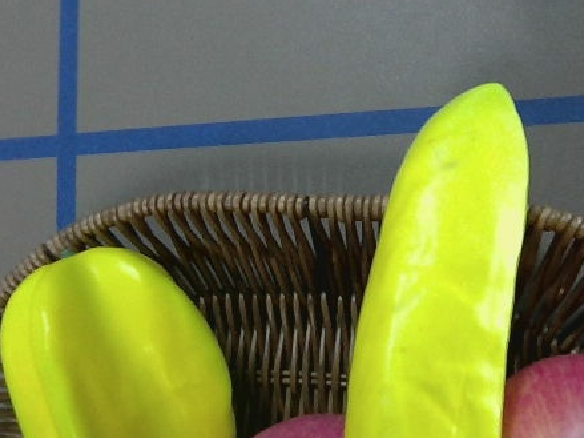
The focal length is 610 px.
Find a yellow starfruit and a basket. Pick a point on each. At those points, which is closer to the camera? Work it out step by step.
Yellow starfruit: pixel (116, 368), depth ~ 19.0 cm
Basket: pixel (273, 265), depth ~ 23.2 cm
Comparison: 19.0 < 23.2
Closer to the camera: yellow starfruit
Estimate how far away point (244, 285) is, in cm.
24.2
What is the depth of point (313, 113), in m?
0.254
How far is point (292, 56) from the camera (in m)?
0.257
